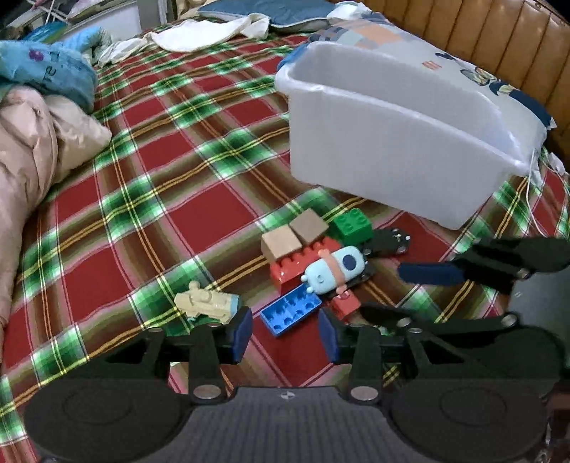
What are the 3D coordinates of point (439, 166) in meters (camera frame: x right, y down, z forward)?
(0.155, -0.087, 0.225)

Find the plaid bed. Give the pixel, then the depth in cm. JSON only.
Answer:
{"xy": [150, 214], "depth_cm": 29.4}

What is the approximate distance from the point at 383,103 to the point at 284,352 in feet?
0.763

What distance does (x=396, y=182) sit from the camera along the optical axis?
0.269 m

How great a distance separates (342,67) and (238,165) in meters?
0.208

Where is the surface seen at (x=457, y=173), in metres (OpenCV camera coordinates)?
(0.176, -0.082, 0.221)

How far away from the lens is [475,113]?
26.8cm

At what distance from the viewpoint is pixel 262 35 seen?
619 millimetres

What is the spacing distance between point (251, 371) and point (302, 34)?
95.0 centimetres

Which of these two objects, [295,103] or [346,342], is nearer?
[346,342]

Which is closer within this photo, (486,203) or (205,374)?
(205,374)

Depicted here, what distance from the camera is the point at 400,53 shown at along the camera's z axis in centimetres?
49.6

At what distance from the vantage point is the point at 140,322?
228 mm

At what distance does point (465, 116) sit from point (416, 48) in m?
0.440

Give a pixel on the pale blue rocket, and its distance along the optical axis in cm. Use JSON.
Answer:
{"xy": [335, 269], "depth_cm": 23.5}

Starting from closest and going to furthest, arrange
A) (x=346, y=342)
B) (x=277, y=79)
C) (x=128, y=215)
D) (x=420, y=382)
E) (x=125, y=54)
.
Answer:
(x=420, y=382)
(x=346, y=342)
(x=277, y=79)
(x=128, y=215)
(x=125, y=54)

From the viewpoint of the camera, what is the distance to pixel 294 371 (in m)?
0.213

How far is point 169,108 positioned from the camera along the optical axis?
416 millimetres

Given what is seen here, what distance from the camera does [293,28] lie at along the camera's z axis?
641 mm

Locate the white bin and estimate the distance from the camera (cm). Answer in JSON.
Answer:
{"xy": [399, 142], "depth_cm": 22.0}

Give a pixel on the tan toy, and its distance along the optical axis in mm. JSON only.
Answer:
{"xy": [206, 302], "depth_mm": 228}

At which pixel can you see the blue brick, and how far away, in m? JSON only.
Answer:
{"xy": [290, 313], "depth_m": 0.224}
